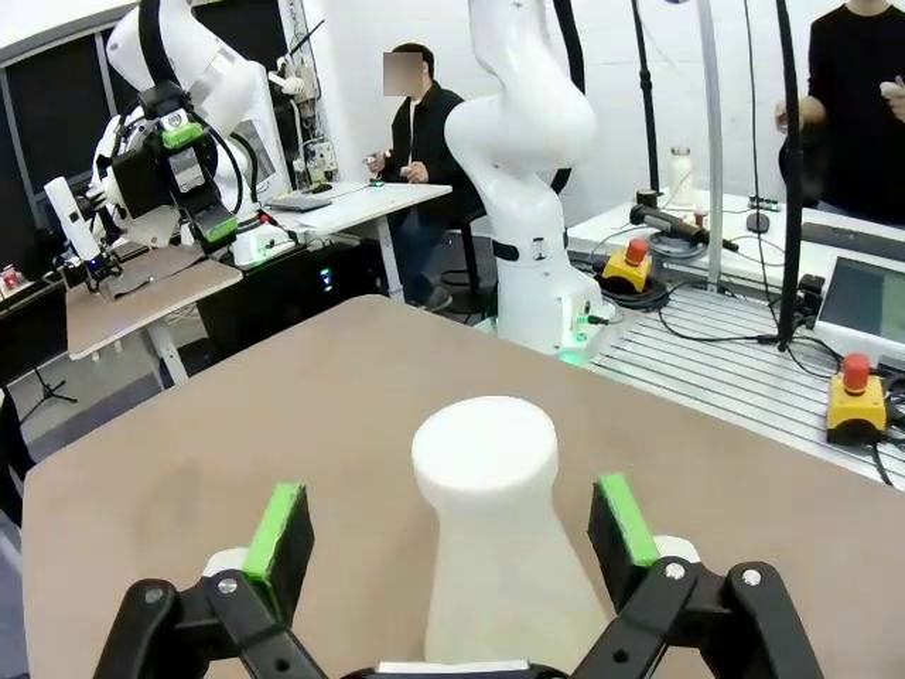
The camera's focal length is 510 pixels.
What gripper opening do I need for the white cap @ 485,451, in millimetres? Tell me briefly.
The real-world width of the white cap @ 485,451 is close to 49 millimetres.
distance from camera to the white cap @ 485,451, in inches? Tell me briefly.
The white cap @ 485,451 sits 6.8 inches from the camera.
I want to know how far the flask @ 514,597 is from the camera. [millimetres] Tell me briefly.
Measured from the camera, the flask @ 514,597 is 183 millimetres away.
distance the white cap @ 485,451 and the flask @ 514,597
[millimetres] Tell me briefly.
Measured point to point, the white cap @ 485,451 and the flask @ 514,597 are 64 millimetres apart.
